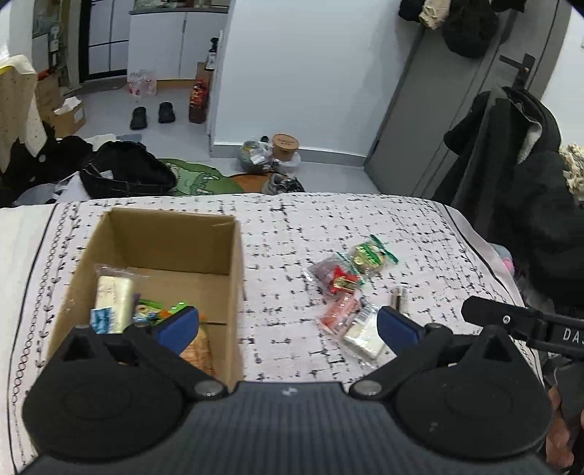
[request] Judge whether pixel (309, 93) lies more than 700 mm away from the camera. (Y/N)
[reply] Y.
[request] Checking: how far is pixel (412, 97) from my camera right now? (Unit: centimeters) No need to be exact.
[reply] 116 cm.
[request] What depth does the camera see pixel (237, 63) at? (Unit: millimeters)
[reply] 1015 mm.
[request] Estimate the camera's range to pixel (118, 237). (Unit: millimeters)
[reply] 278 mm.
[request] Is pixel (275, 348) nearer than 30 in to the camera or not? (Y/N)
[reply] Y.
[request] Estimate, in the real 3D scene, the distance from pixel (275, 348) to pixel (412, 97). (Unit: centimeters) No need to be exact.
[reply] 140 cm.
